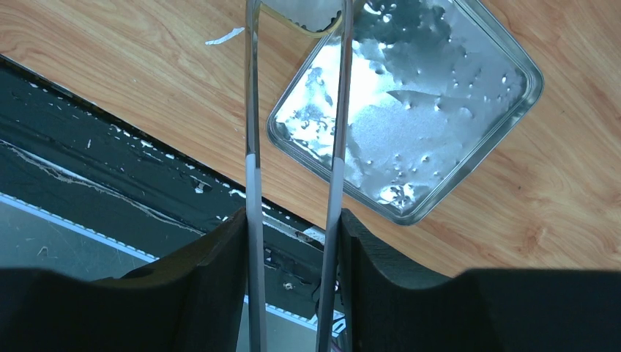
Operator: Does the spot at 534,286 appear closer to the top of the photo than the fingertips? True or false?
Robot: false
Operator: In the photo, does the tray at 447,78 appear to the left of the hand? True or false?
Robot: false
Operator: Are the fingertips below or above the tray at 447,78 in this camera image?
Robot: below
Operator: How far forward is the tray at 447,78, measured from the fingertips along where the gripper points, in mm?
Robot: 159 mm
